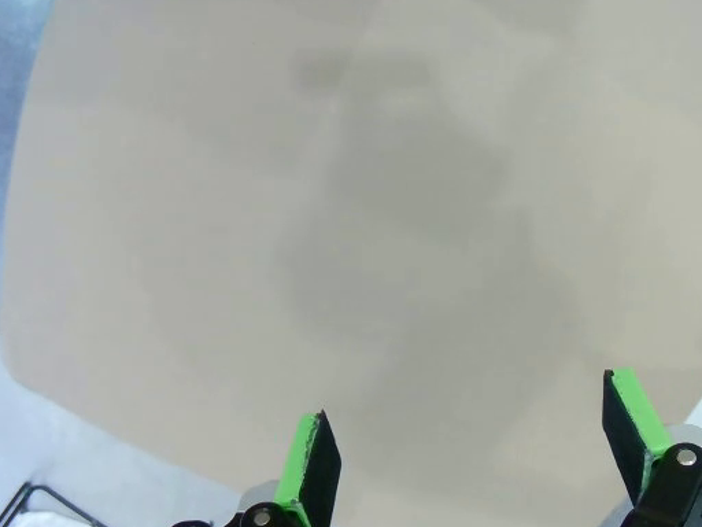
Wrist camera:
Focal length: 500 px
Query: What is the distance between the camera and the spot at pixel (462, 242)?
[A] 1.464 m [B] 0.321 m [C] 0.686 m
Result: B
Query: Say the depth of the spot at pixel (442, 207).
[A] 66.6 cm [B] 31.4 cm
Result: B
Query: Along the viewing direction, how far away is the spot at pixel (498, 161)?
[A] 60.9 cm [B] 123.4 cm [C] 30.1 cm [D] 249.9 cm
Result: C
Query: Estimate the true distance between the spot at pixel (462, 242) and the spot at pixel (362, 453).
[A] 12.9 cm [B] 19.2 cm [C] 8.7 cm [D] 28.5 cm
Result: B
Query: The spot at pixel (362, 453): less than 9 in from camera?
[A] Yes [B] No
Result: B
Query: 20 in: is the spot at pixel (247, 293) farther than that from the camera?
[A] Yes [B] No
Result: B
